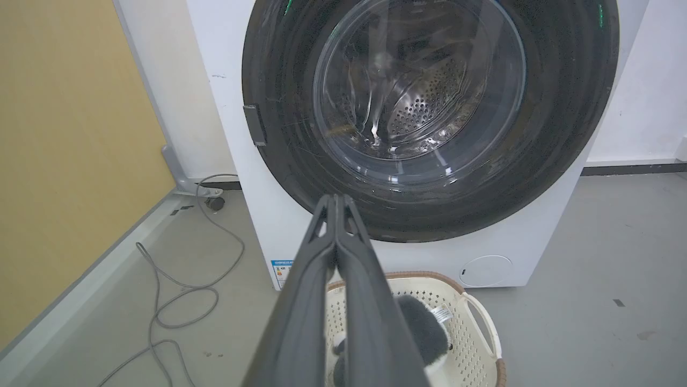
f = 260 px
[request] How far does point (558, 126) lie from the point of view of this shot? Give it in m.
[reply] 0.359 m
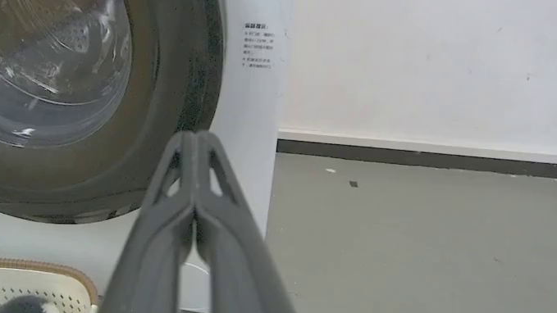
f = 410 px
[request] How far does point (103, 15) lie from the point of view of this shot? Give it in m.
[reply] 0.419 m
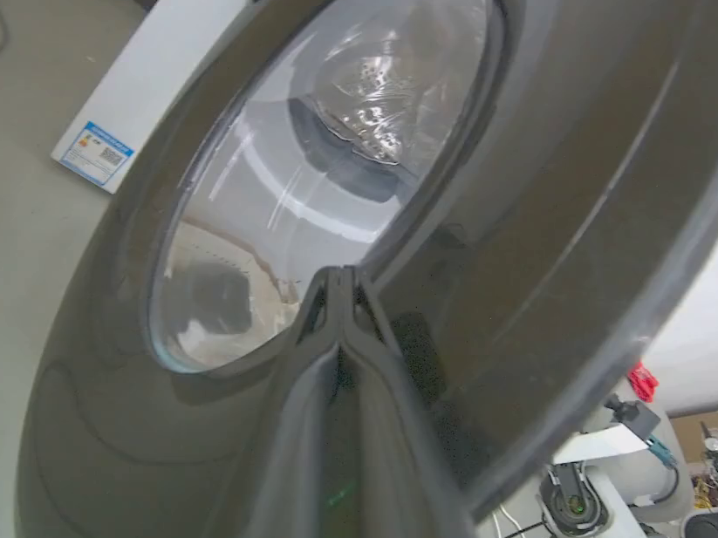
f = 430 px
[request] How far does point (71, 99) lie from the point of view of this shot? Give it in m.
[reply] 0.675 m
